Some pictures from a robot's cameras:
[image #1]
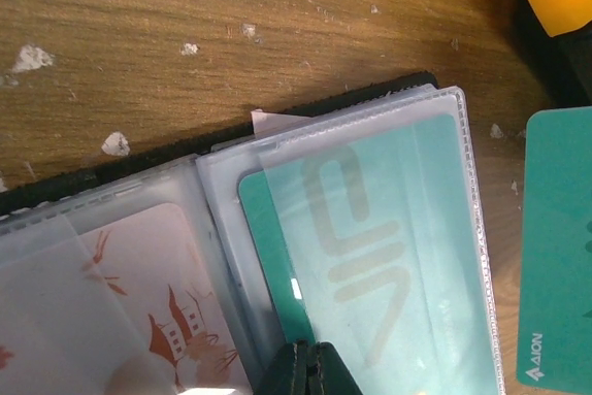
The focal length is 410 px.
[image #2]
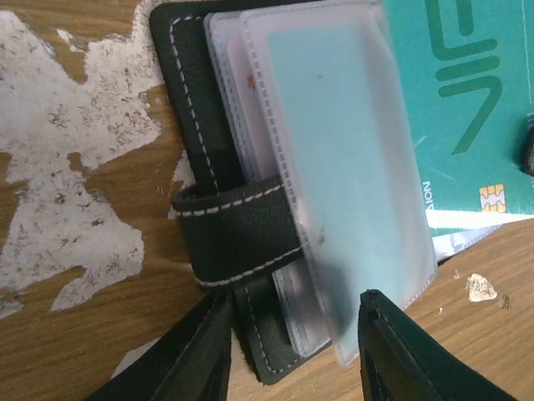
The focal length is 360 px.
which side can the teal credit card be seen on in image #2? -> right
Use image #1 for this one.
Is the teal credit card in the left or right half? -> right
